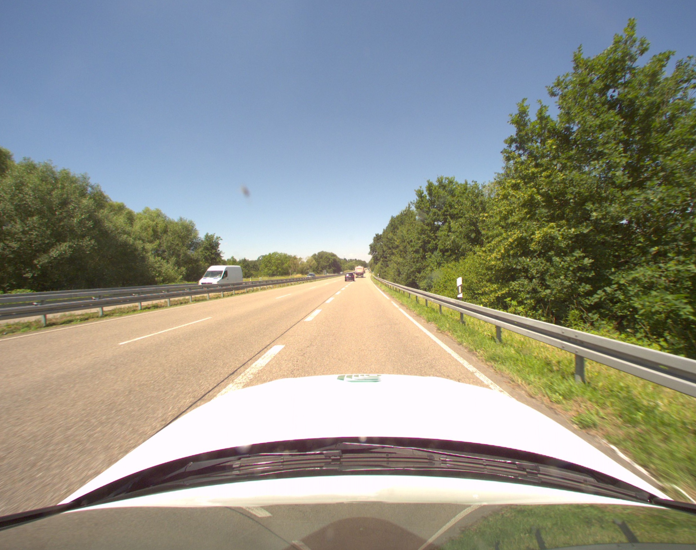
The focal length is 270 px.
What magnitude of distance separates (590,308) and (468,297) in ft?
13.8

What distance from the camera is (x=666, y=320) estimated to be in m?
5.58

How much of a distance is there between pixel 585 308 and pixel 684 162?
12.2 feet

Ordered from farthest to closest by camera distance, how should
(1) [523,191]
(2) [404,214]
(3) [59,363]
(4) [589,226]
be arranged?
(2) [404,214], (1) [523,191], (4) [589,226], (3) [59,363]

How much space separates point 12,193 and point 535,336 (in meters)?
36.2

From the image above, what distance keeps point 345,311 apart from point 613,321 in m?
8.20

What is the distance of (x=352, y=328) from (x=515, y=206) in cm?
634

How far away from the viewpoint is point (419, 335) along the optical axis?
6646 mm

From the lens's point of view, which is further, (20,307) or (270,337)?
(20,307)

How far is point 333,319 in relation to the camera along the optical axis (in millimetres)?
9346

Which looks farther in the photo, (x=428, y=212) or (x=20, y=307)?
(x=428, y=212)

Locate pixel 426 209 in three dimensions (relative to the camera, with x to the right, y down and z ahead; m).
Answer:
(6.62, -5.42, 22.61)

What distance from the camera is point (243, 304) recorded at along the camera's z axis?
15.0 metres

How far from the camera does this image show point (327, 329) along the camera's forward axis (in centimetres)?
761

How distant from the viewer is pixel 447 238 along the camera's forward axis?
17.0 m

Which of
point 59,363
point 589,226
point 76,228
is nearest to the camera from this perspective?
point 59,363

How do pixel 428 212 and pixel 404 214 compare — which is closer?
pixel 428 212

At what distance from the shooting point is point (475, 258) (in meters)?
10.6

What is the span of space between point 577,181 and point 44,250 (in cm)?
3909

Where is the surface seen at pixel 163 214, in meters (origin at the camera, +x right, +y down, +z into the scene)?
(-32.76, -10.64, 49.35)

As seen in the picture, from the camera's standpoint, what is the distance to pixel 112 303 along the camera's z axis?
11831mm

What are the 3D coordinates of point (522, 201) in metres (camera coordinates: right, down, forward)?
(5.53, -2.29, 8.37)

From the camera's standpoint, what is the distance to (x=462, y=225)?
57.3 ft
